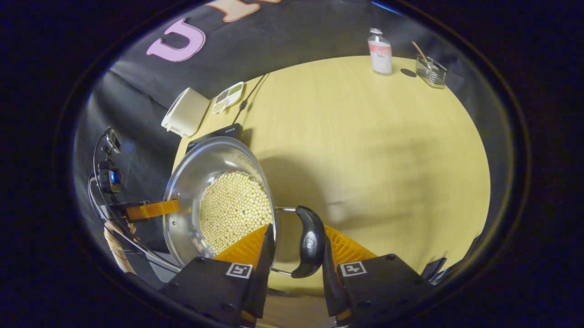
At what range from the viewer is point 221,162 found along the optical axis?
0.795 ft

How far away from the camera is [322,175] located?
0.285m

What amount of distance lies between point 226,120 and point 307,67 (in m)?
0.373

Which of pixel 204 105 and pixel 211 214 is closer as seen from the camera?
pixel 211 214

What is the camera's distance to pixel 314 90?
36.3 centimetres

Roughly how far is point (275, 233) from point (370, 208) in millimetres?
186

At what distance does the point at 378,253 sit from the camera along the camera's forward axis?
0.612 feet

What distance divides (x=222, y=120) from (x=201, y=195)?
0.358 metres

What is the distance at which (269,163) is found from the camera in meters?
0.344

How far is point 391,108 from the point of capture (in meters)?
0.259

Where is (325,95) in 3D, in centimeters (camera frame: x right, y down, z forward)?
(8.8, -22.1, 34.3)

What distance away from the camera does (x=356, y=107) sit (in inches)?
11.69

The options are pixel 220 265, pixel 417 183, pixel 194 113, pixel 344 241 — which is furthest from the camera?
pixel 194 113

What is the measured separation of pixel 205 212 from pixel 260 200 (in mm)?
146

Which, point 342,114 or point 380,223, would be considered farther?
point 342,114

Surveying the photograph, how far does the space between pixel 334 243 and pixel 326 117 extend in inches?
11.94

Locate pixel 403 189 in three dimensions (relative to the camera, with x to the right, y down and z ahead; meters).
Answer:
(0.202, 0.046, 0.210)

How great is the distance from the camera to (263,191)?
0.217 metres

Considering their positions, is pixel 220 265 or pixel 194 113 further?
pixel 194 113

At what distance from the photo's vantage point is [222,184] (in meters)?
0.253

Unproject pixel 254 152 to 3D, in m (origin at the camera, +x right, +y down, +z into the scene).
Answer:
(-0.099, -0.045, 0.375)

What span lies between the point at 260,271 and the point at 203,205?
25.8 cm

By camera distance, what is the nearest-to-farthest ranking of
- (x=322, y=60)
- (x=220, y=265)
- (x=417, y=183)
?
(x=220, y=265) < (x=417, y=183) < (x=322, y=60)
